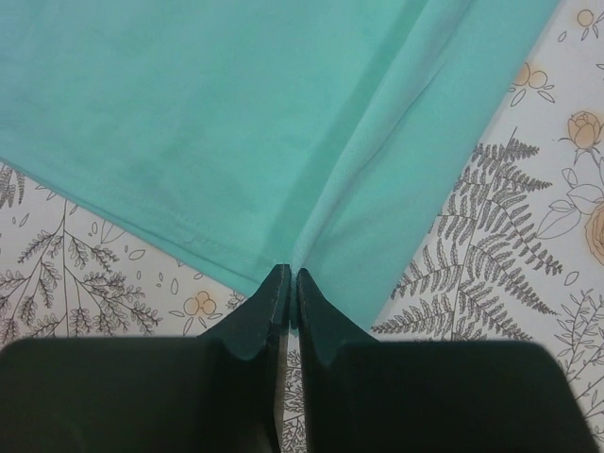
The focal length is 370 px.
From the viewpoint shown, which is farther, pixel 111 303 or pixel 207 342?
pixel 111 303

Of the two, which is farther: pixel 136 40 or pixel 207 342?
pixel 136 40

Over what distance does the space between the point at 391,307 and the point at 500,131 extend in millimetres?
108

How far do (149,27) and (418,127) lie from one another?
0.515 ft

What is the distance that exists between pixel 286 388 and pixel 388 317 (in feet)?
0.217

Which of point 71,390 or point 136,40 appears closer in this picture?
point 71,390

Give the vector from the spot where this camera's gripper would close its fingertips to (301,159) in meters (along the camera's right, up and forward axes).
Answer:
(0.005, 0.056, 0.047)

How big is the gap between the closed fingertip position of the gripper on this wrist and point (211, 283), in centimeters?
6.9

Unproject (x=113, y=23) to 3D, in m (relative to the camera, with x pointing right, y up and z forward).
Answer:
(-0.101, 0.116, 0.205)

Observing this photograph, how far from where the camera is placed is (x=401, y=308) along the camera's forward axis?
0.641 feet

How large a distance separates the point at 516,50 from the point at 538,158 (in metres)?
0.057

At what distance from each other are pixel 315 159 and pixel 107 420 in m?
0.177

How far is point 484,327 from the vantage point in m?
0.193

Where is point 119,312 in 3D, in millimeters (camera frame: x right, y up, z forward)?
(-98, -46, 205)

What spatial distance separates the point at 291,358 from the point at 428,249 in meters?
0.093

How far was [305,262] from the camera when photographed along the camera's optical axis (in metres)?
0.188

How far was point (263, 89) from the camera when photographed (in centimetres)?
19.8

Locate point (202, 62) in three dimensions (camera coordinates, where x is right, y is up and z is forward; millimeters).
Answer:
(-50, 91, 201)

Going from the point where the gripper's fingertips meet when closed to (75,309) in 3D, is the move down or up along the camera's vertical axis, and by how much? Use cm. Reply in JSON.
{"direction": "down", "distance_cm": 2.7}

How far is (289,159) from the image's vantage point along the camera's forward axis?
0.647ft

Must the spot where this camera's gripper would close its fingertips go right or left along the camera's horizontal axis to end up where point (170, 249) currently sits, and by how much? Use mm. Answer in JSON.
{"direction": "left", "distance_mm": 67}

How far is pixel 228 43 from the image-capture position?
0.200 meters

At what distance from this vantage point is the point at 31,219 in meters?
0.208

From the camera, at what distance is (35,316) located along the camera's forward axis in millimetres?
208

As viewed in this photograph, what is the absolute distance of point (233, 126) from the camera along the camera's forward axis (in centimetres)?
20.0
